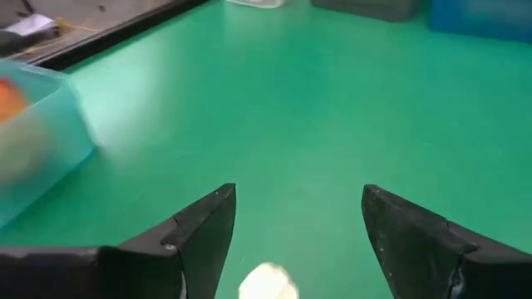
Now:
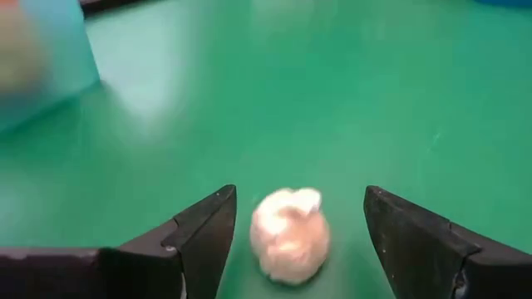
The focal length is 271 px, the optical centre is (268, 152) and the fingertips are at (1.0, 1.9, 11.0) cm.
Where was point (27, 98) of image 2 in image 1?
[37, 180]
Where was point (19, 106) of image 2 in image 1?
[31, 189]
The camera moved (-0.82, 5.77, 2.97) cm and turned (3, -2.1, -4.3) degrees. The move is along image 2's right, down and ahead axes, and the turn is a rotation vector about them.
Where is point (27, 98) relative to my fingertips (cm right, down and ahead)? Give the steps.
Match in image 1: (37, 180)
Lens distortion: small
Corrected for the turn = (37, 180) rotated by (-3, 2.1, 4.3) degrees = (51, 177)
Disparity in y = 177 - 98 = 79 px
Pixels from centre = 177 - 152 = 25 px
Depth = (focal length × move down - pixels from centre × move ahead) / disparity = (271 × 5.77 - 25 × 2.97) / 79 = (1563.67 - 74.25) / 79 = 1489.42 / 79 = 18.9 cm
Right of the camera ≈ -17.0 cm
Down from the camera ≈ -3.8 cm
Offset = (right, down, depth) - fingertips = (-17.0, -3.8, 18.9) - (1.0, 1.9, 11.0) = (-18.0, -5.7, 7.9) cm
Between the fingers? no
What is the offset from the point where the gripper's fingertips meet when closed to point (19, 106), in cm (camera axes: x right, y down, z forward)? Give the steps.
Match in image 1: (31, 189)
Lens distortion: small
Corrected for the turn = (31, 189) rotated by (-3, 2.1, 4.3) degrees = (44, 185)
Disparity in y = 185 - 106 = 79 px
Pixels from centre = 185 - 152 = 33 px
Depth = (focal length × move down - pixels from centre × move ahead) / disparity = (271 × 5.77 - 33 × 2.97) / 79 = (1563.67 - 98.01) / 79 = 1465.66 / 79 = 18.6 cm
Right of the camera ≈ -17.3 cm
Down from the camera ≈ -3.2 cm
Offset = (right, down, depth) - fingertips = (-17.3, -3.2, 18.6) - (1.0, 1.9, 11.0) = (-18.3, -5.1, 7.6) cm
Between the fingers? no
